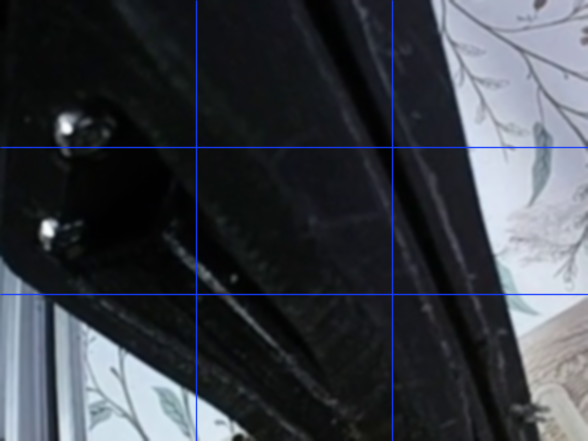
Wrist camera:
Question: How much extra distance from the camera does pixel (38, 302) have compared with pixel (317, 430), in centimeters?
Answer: 25.2

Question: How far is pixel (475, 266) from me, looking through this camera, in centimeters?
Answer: 6.4

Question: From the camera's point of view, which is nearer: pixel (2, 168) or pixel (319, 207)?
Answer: pixel (319, 207)

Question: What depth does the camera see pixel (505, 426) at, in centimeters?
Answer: 6.3

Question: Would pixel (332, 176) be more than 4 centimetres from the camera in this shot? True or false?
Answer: true

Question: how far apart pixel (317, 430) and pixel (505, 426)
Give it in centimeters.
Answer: 2.1

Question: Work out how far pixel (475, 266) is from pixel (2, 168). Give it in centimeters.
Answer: 5.9

